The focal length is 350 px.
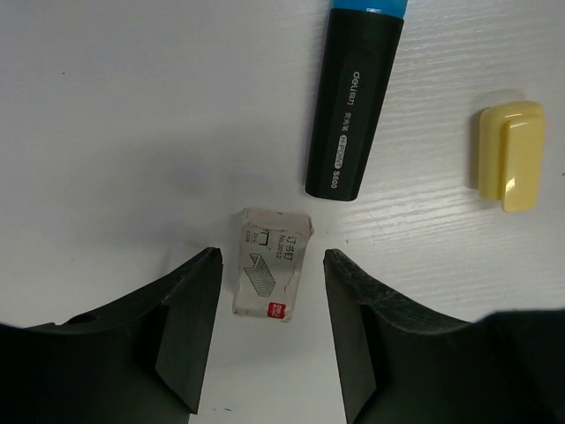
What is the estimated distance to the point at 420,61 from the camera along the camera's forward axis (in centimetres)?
14.0

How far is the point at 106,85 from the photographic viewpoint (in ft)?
0.47

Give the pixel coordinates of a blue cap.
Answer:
[371,5]

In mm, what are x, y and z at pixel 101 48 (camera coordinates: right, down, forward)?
(-74, -68, 138)

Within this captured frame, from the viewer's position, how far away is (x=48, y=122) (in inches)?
5.86

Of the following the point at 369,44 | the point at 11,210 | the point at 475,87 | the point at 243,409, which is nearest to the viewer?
the point at 369,44

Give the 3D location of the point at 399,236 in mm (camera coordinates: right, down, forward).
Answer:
(57, 10, 171)

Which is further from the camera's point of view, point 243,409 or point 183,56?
point 243,409

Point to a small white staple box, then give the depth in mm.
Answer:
(269,263), 159 mm

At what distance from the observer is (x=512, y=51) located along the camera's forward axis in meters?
0.14

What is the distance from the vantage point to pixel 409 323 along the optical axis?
0.07 metres

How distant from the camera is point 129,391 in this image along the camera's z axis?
6.6 cm

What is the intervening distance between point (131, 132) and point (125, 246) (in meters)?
0.06

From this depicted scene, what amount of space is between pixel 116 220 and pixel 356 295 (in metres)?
0.13

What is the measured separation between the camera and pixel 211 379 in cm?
20.7

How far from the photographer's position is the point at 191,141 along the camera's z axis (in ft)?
0.50

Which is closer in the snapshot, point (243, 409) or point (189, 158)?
point (189, 158)

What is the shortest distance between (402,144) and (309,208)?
5.1 centimetres

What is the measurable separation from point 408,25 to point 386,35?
20 millimetres
